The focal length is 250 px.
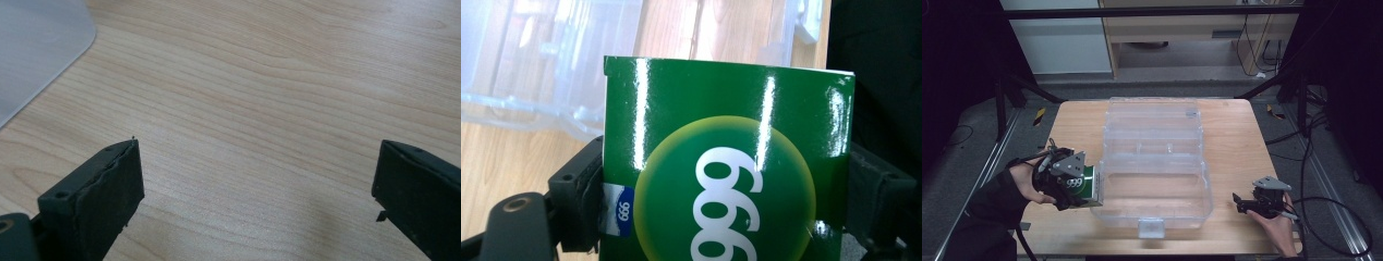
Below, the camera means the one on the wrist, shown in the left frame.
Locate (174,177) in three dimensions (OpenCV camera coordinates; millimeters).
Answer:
(-27, 23, 121)

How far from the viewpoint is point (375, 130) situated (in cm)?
14.3

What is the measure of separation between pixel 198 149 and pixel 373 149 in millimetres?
97

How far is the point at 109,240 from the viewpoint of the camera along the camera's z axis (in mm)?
70

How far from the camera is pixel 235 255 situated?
0.10 meters

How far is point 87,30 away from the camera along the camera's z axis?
16.9cm

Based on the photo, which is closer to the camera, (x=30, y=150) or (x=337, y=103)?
(x=30, y=150)

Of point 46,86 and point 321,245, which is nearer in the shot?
point 321,245

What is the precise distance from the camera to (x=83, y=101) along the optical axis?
0.466 feet

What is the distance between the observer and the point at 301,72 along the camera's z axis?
0.16 m

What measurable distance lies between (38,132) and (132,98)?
0.05 metres

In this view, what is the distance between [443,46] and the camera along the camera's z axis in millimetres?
186

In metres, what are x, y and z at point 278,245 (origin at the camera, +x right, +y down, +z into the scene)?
(0.021, 0.050, 0.108)

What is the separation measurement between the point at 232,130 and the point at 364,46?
4.85 inches

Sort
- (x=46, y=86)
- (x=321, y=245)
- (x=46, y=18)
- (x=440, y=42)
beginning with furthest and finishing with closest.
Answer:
(x=440, y=42)
(x=46, y=18)
(x=46, y=86)
(x=321, y=245)

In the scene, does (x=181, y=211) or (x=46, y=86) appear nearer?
(x=181, y=211)

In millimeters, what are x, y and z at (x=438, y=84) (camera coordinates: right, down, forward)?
(141, -32, 166)

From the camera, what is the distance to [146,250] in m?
0.10

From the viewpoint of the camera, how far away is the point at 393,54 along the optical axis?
178mm

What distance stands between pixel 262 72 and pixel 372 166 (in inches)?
3.33

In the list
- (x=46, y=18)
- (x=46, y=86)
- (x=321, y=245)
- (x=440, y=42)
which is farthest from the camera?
(x=440, y=42)

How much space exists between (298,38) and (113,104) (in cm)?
13.3

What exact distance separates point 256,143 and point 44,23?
0.526 feet
